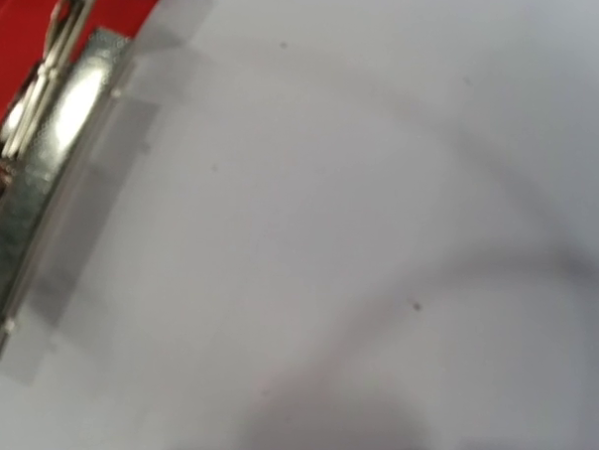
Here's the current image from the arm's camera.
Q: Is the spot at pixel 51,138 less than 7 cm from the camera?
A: No
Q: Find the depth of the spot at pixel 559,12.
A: Approximately 12.0 cm
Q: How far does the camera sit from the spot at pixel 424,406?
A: Approximately 9.6 cm
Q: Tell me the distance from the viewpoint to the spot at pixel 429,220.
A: Approximately 10.6 cm
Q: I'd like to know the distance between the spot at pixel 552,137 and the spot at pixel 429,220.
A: Approximately 3.7 cm
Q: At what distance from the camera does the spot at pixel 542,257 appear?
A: Approximately 10.4 cm
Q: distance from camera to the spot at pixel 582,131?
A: Approximately 11.1 cm
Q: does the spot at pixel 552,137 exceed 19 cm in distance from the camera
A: No
